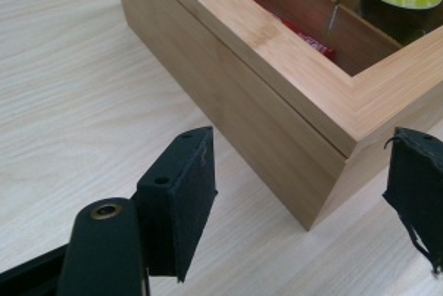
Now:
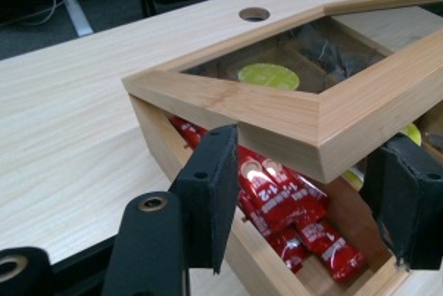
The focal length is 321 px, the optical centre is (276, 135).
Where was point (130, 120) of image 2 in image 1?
out of view
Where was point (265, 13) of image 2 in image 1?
out of view
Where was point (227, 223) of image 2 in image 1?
on the gripper
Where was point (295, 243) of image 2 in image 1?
hidden
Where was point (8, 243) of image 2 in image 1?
out of view
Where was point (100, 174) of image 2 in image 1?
[69, 41]
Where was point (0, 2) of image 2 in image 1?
out of view
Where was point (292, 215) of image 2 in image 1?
hidden
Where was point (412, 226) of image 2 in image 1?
on the gripper
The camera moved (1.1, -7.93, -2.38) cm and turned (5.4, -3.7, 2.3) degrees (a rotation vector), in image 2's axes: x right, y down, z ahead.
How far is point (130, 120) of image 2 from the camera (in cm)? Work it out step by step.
Same point in image 1: out of view, so can't triangulate
Estimated depth ≈ 34.0 cm
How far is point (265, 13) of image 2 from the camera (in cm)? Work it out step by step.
Same point in image 1: out of view, so can't triangulate
Estimated depth ≈ 52.5 cm
